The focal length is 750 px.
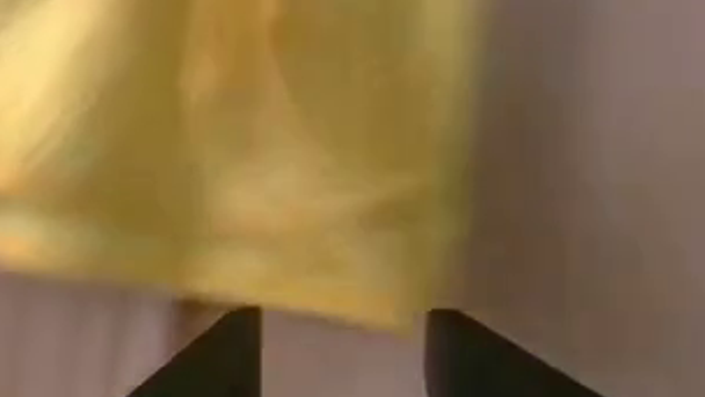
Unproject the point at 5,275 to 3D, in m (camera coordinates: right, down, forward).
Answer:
(-0.068, 0.015, 0.142)

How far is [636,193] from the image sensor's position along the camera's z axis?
13.0 cm

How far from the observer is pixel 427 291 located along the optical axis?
0.421 ft

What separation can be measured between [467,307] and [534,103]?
37 millimetres

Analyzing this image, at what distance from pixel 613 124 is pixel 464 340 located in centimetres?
5.5

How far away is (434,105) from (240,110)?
0.03 metres

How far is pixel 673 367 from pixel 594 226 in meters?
0.03

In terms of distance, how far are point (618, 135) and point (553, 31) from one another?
0.068ft

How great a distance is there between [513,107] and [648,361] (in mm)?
48

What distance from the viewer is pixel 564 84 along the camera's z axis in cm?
13.1

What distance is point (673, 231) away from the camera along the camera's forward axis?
0.13m

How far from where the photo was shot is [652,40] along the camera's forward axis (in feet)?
0.42

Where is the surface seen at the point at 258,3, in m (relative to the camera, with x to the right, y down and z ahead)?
(-0.016, -0.032, 0.123)

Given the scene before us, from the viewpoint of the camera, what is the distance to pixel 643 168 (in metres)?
0.13

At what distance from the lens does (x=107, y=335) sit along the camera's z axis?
140mm

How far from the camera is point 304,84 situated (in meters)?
0.12

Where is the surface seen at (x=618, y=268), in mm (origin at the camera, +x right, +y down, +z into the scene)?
(45, 12, 131)

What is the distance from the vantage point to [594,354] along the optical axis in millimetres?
131
